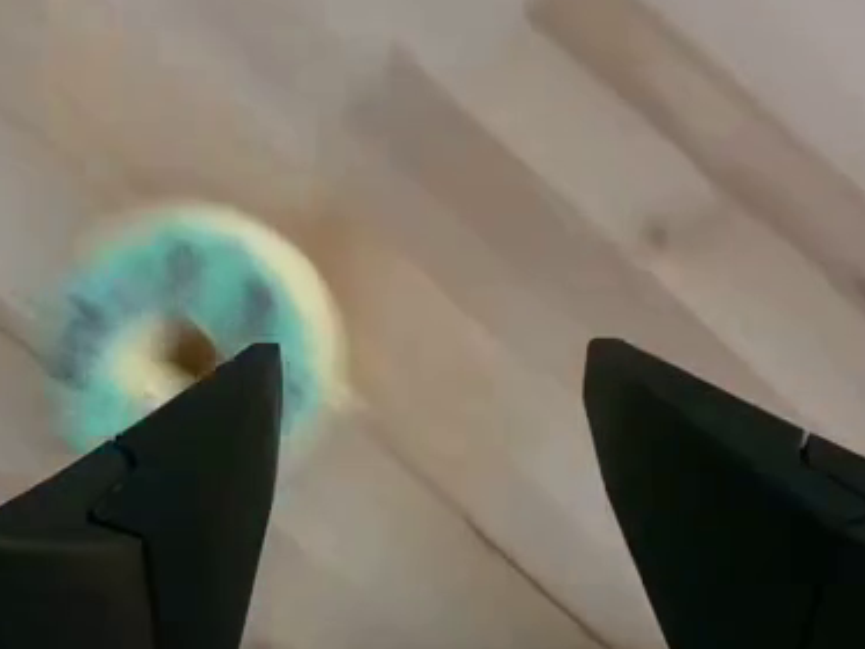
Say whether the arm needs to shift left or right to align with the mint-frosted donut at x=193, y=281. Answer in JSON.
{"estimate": "left"}
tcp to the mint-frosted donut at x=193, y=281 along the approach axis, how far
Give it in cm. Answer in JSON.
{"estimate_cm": 8.8}
